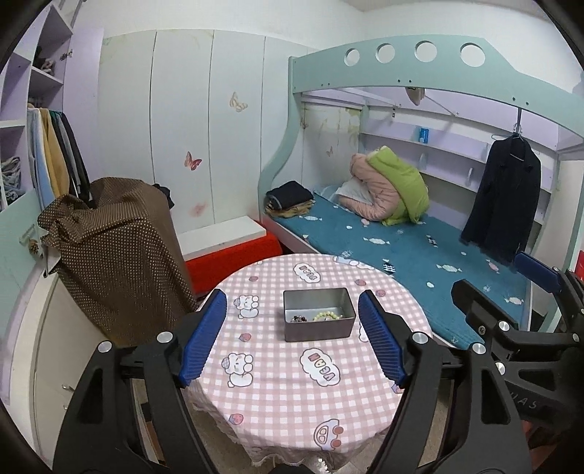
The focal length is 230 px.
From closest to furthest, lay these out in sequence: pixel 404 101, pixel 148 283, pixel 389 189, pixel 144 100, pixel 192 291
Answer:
pixel 148 283 → pixel 192 291 → pixel 144 100 → pixel 389 189 → pixel 404 101

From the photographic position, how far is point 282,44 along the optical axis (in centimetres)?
126.2

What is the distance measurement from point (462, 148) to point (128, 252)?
2.158 meters

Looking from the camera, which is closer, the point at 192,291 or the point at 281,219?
the point at 192,291

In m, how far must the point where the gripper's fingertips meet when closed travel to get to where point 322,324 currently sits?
0.318

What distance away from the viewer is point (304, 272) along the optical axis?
64.4 cm

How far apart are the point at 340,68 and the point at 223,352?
4.784ft

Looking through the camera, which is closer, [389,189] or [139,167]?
[139,167]

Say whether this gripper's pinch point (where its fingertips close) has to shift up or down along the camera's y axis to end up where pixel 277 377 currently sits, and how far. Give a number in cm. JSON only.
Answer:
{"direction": "down", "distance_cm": 23.3}

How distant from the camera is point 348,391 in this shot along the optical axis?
1.072 feet

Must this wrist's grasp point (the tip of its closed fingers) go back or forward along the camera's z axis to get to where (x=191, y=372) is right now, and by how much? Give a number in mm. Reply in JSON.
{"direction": "back", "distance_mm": 62}

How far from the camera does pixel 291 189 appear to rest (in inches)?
65.82

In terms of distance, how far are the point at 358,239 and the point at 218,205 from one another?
1015 mm

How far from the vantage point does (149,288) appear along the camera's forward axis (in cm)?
70.7

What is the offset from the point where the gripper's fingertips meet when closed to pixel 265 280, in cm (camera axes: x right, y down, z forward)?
(-7.5, 9.2, 48.3)

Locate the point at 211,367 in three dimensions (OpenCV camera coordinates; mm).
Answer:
(-159, 261, 363)

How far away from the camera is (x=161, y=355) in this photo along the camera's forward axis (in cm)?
6.6

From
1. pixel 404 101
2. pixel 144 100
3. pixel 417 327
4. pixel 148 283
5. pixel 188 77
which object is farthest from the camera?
pixel 404 101

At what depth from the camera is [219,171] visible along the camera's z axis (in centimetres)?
147.5

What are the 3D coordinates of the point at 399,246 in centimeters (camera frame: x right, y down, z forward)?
(67.5, 7.7, 130.0)

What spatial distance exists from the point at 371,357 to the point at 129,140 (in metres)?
1.563

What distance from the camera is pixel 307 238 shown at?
1.387 m

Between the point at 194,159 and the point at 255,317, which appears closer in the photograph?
the point at 255,317

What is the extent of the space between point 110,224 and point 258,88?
1333mm

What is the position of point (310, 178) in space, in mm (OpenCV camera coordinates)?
(155, -502, 1953)

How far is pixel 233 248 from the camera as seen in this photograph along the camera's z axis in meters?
1.403

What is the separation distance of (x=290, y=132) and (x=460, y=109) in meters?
1.436
